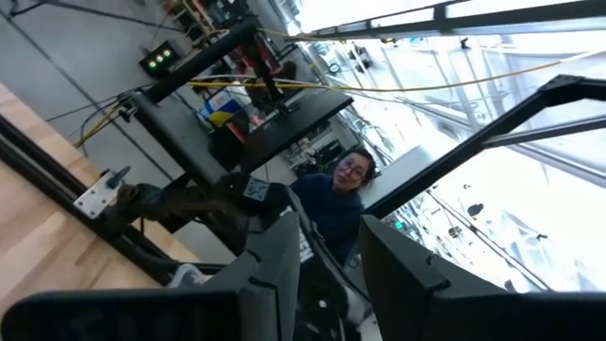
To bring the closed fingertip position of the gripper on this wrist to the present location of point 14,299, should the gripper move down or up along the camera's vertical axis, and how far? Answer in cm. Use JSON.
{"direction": "down", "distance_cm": 16.7}

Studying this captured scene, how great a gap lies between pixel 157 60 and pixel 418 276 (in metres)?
4.301

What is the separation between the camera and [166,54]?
375.1 cm

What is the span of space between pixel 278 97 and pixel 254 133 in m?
0.186

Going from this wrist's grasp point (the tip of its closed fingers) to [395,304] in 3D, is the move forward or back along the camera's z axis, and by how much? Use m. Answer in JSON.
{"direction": "back", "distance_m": 0.034}

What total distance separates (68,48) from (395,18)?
107.88 inches

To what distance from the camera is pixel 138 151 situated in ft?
8.761

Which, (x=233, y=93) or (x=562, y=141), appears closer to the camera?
(x=233, y=93)

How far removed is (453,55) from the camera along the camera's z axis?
10.781 ft

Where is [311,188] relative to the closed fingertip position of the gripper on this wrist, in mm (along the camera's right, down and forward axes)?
(14, 54, 1324)

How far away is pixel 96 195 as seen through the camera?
0.674 m

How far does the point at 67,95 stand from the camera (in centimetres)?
225.3

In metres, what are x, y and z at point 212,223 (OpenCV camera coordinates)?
(-0.308, 0.165, 1.013)

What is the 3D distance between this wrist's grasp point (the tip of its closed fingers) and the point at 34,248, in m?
0.629

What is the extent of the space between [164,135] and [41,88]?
71.93 inches

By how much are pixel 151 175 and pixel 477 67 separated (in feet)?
10.706

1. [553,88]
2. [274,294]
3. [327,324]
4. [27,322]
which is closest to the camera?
[27,322]

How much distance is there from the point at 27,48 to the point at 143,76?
1.448m

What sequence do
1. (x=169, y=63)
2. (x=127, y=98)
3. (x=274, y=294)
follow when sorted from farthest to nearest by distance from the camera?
1. (x=169, y=63)
2. (x=127, y=98)
3. (x=274, y=294)

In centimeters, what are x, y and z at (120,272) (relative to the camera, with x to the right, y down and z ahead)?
(-38.9, 20.8, 63.9)

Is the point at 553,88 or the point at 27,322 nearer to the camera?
the point at 27,322

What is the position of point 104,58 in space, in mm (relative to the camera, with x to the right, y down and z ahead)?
(-2021, -1155, 3049)

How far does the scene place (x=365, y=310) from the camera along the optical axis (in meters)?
0.374

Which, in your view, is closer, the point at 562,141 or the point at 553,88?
the point at 553,88

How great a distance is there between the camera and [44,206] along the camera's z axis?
57.6cm

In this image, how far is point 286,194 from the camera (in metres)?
0.471

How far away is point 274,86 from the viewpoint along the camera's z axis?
1.167m
